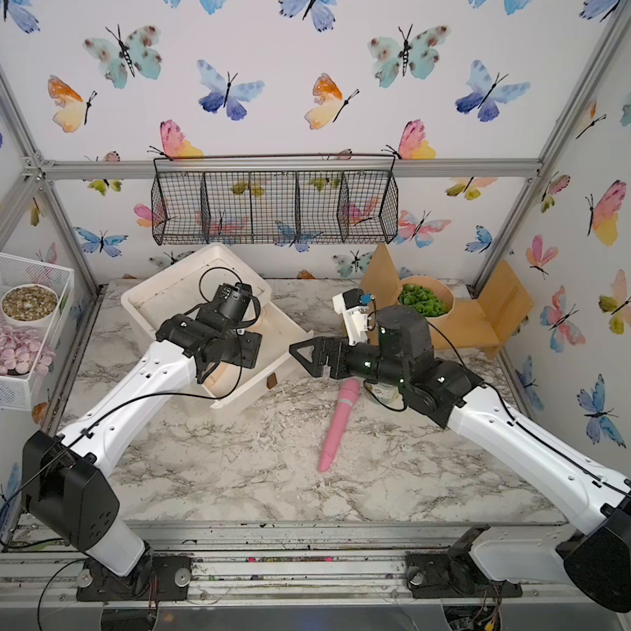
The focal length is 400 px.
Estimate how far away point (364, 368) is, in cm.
63.5
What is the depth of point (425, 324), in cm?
55.3
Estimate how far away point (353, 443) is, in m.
0.928
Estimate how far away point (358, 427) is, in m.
0.950
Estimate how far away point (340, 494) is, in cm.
85.2
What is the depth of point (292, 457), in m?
0.902
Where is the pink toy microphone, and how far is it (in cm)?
(350, 388), 96.2 cm
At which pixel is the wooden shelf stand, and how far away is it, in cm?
(476, 319), 106.5 cm
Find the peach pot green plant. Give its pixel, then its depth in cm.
(429, 294), 94.1 cm
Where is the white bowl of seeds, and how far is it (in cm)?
(32, 305), 73.5 cm
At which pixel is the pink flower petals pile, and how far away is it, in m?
(24, 353), 0.645 m
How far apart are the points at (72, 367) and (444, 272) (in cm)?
112.6
